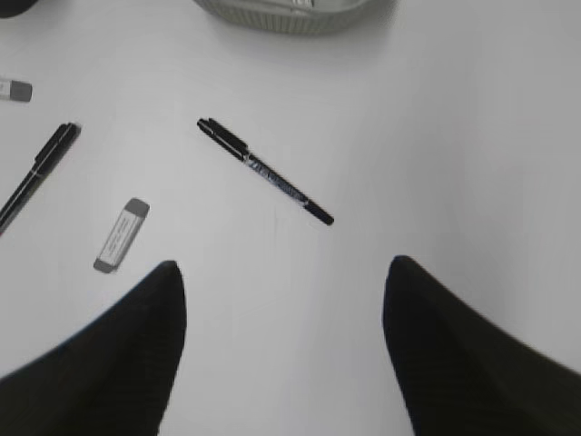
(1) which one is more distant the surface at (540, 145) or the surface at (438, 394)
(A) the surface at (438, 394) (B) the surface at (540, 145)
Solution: (B)
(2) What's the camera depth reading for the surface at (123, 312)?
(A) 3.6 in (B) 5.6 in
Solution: (A)
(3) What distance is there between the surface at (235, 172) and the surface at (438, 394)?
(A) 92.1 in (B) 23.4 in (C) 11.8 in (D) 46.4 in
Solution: (C)
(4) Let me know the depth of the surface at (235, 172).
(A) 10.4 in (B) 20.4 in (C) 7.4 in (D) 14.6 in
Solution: (D)
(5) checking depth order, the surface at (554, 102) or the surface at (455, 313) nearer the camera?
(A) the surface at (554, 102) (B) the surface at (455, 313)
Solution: (B)
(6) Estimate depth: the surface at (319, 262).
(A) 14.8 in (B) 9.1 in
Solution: (A)
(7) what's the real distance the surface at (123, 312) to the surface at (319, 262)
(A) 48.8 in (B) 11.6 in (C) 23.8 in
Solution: (B)
